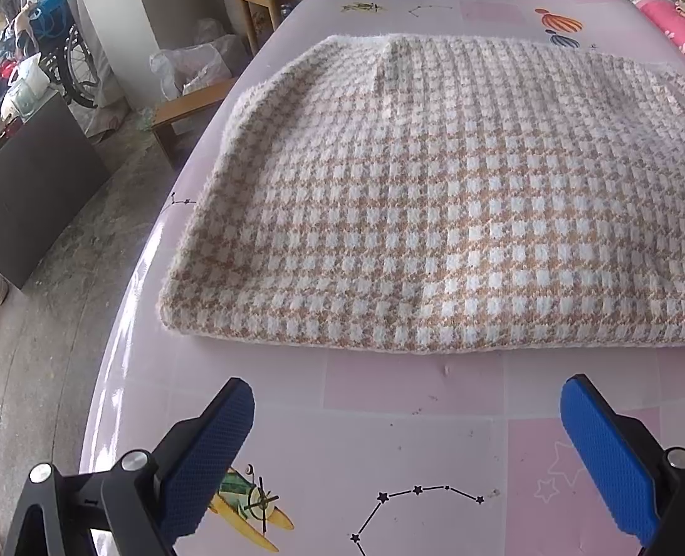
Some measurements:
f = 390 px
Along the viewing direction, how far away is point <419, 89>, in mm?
The depth is 241 mm.

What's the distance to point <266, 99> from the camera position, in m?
Its depth is about 0.272 m.

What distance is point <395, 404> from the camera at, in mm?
Somewhere near 193 mm.

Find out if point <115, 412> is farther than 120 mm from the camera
yes

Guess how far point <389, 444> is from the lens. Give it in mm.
Somewhere near 184 mm.

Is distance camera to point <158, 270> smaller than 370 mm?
yes

